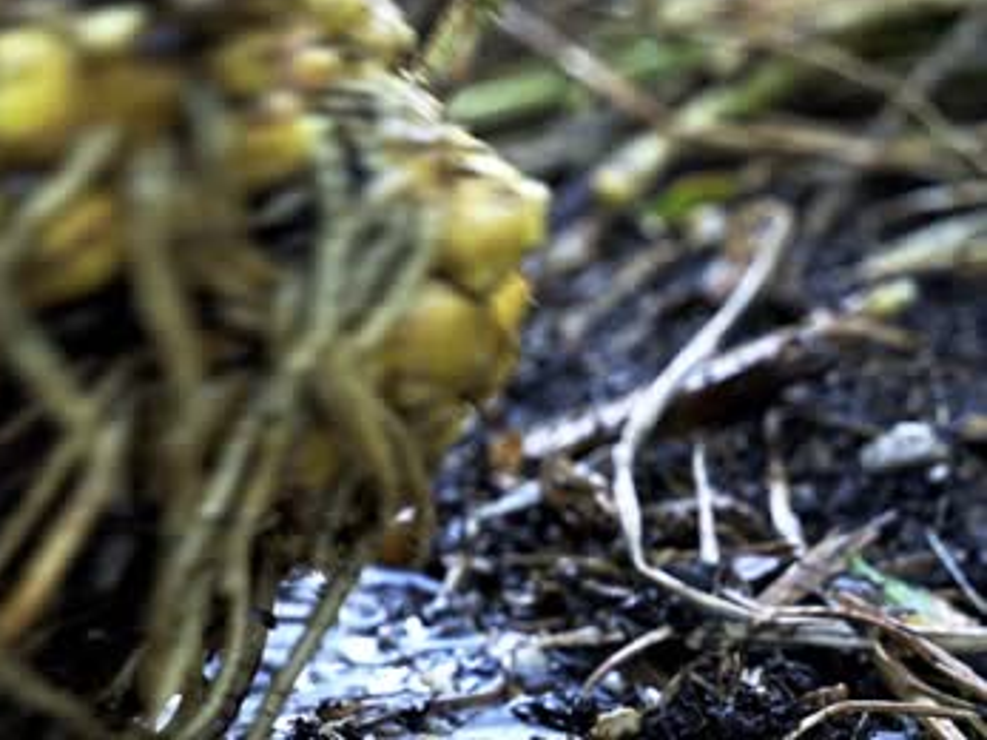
The camera is separated from the small pebble located at x=903, y=448 by 0.41 m.
